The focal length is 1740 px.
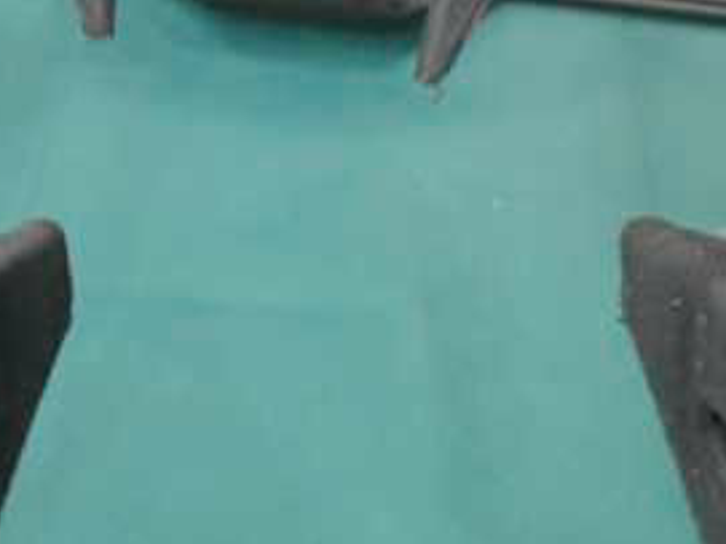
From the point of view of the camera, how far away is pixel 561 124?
0.694 m

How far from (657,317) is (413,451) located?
1.309ft

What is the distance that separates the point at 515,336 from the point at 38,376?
1.478 feet

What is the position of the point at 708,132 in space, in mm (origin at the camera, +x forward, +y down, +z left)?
(703, -56, -139)

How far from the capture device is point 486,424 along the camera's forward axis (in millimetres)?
558

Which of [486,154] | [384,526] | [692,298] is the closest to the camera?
[692,298]

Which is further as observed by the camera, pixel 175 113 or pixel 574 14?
pixel 574 14

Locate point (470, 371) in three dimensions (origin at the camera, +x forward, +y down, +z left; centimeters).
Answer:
(57.7, 3.3, -3.5)

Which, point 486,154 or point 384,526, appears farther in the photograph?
point 486,154

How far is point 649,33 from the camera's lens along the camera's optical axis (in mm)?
755

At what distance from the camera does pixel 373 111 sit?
2.242 ft

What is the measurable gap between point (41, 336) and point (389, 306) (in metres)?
0.447

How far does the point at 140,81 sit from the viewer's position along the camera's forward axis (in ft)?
2.225

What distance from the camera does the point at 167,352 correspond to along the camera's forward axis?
561 mm

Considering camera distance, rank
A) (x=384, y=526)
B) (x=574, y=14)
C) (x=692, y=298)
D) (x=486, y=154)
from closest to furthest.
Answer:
(x=692, y=298) < (x=384, y=526) < (x=486, y=154) < (x=574, y=14)

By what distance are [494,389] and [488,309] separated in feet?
0.131

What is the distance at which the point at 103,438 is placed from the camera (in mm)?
526

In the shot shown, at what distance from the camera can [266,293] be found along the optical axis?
592mm

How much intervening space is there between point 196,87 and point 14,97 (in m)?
0.070

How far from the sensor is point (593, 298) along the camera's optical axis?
614 mm

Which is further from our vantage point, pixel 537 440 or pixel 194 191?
pixel 194 191

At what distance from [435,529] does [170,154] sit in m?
0.195

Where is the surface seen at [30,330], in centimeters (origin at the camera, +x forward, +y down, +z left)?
(14.6, 0.5, 2.8)
